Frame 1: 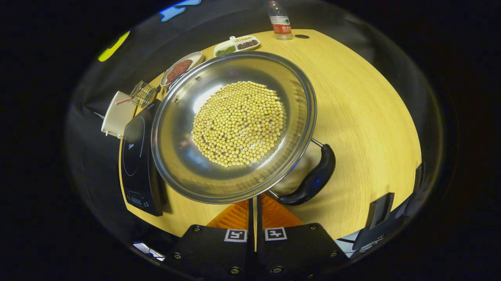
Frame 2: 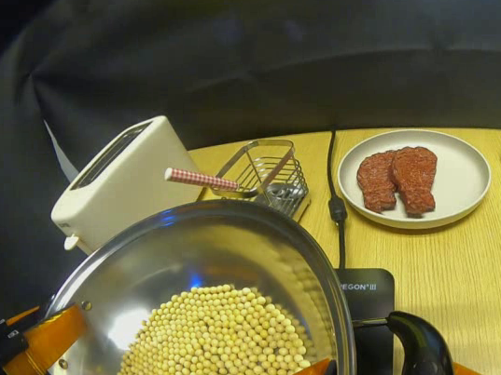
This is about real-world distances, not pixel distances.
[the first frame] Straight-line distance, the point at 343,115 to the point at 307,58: 0.206 m.
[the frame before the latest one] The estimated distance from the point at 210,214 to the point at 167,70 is 0.615 m.
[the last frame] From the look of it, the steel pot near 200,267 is 0.245 m from the camera.
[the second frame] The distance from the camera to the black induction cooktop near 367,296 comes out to 0.199 m.
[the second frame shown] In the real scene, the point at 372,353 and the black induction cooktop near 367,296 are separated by 0.053 m, point to point.
